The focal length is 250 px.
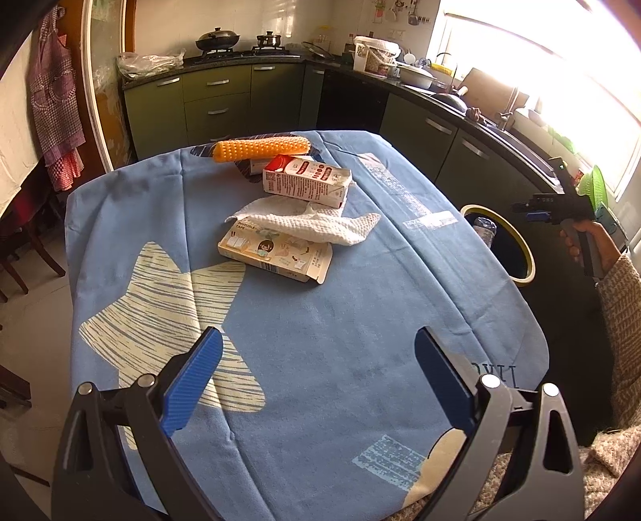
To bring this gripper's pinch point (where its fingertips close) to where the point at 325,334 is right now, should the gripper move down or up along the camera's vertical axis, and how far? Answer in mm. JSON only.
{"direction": "down", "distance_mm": 30}

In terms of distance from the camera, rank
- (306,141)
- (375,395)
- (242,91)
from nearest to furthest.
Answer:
(375,395) → (306,141) → (242,91)

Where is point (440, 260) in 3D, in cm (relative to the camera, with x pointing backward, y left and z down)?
(-29.8, -16.2, -0.4)

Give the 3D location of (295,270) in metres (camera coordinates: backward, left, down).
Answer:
(-0.239, 0.022, 0.007)

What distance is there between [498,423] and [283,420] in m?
0.165

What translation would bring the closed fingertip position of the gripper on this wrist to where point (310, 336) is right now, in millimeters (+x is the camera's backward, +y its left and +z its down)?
(-86, 7, 31)

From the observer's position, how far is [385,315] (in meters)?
0.238

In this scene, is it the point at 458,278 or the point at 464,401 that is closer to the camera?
the point at 464,401

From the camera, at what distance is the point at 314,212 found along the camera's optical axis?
301 millimetres

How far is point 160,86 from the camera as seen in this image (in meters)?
1.001

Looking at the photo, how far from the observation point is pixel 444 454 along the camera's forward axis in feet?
0.487

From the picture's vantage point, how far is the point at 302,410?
174 mm

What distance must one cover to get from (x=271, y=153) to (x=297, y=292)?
211mm

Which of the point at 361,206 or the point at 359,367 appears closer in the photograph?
the point at 359,367

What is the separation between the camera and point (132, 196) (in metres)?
0.297

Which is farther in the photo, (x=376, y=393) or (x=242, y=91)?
(x=242, y=91)

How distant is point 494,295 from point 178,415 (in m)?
0.359

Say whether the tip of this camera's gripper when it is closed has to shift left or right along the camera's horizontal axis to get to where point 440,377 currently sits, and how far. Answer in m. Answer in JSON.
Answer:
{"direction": "right", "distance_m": 0.048}

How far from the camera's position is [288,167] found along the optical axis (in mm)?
322

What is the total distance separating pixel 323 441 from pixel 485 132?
0.950 metres

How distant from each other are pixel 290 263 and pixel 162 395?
19.0 cm

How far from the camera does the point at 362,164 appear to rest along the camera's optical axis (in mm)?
417

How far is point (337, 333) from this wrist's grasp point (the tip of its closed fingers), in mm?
97

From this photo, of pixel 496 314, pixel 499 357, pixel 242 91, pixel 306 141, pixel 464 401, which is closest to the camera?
pixel 464 401

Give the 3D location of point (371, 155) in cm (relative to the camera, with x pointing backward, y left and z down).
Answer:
(-43.6, -10.3, -20.7)

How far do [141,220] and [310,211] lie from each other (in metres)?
0.237

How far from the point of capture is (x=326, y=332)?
220 mm
